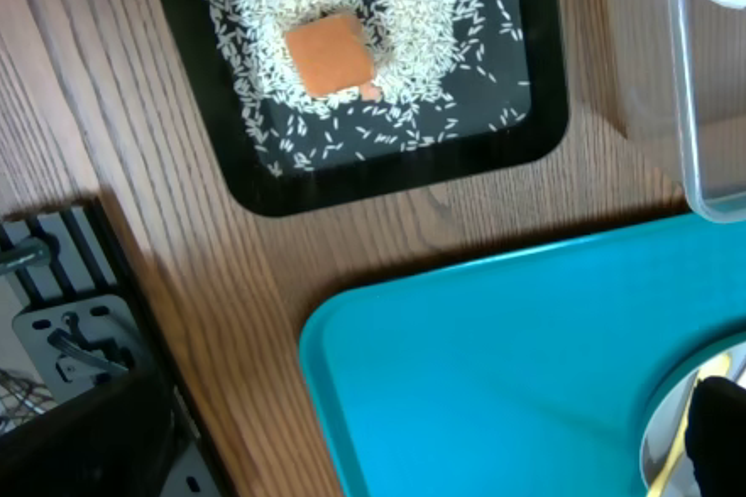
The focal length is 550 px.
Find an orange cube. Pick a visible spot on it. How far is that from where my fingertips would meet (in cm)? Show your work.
Where the fingertips would meet: at (424, 397), depth: about 9.5 cm
Orange cube: at (332, 58), depth: about 28.2 cm
Ahead = object depth - fingertip depth = 28.2 - 9.5 = 18.7 cm
Right of the fingertips: about -4.9 cm
Down from the fingertips: about -10.8 cm
Straight-line distance = sqrt(ahead^2 + right^2 + down^2) = sqrt(18.7^2 + (-4.9)^2 + (-10.8)^2) = 22.1 cm
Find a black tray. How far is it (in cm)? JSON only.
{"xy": [301, 191], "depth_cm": 32.5}
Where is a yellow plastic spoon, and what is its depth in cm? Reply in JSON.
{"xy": [711, 364], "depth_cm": 40.0}
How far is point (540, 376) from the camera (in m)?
0.40
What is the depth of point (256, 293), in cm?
35.8
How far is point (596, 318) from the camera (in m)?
0.39
